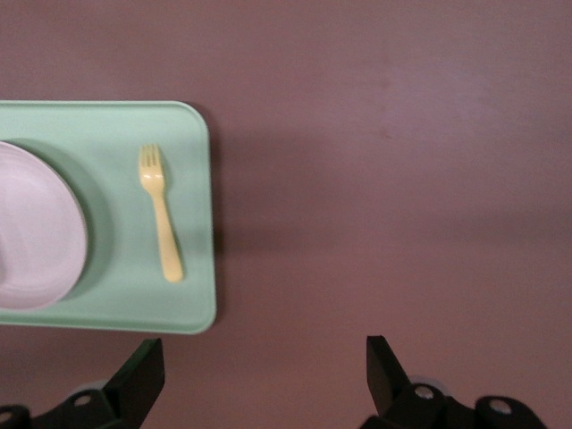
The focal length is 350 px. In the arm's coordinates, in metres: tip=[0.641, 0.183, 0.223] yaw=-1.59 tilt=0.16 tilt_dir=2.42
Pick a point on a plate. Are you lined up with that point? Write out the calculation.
Plate: at (42, 223)
Going straight down, the gripper lands at: (296, 222)
Error right in the image ≈ -0.295 m
Error up in the image ≈ -0.002 m
Image right, in the arm's axes = (cos(yaw), sin(yaw)) = (cos(-1.59), sin(-1.59)) = (-0.019, -1.000)
Image up, in the arm's axes = (-sin(yaw), cos(yaw)) = (1.000, -0.019)
Move = error right · image right + error up · image up = -0.295 · (-0.019, -1.000) + (-0.002) · (1.000, -0.019) = (0.004, 0.295) m
Target = tip + move = (0.641, 0.183) + (0.004, 0.295) = (0.645, 0.478) m
Distance to move = √(0.004² + 0.295²) = 0.295 m
Lined up (within 0.02 m)? 0.295 ≥ 0.02, so no
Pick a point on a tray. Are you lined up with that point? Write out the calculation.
Tray: at (90, 140)
Going straight down, the gripper lands at: (296, 222)
Error right in the image ≈ -0.223 m
Error up in the image ≈ 0.091 m
Image right, in the arm's axes = (cos(yaw), sin(yaw)) = (cos(-1.59), sin(-1.59)) = (-0.019, -1.000)
Image up, in the arm's axes = (-sin(yaw), cos(yaw)) = (1.000, -0.019)
Move = error right · image right + error up · image up = -0.223 · (-0.019, -1.000) + 0.091 · (1.000, -0.019) = (0.095, 0.221) m
Target = tip + move = (0.641, 0.183) + (0.095, 0.221) = (0.736, 0.404) m
Distance to move = √(0.095² + 0.221²) = 0.241 m
Lined up (within 0.02 m)? 0.241 ≥ 0.02, so no
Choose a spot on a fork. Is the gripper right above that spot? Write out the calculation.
Fork: at (152, 178)
Going straight down, the gripper lands at: (296, 222)
Error right in the image ≈ -0.156 m
Error up in the image ≈ 0.050 m
Image right, in the arm's axes = (cos(yaw), sin(yaw)) = (cos(-1.59), sin(-1.59)) = (-0.019, -1.000)
Image up, in the arm's axes = (-sin(yaw), cos(yaw)) = (1.000, -0.019)
Move = error right · image right + error up · image up = -0.156 · (-0.019, -1.000) + 0.050 · (1.000, -0.019) = (0.053, 0.155) m
Target = tip + move = (0.641, 0.183) + (0.053, 0.155) = (0.694, 0.338) m
Distance to move = √(0.053² + 0.155²) = 0.164 m
Lined up (within 0.02 m)? 0.164 ≥ 0.02, so no
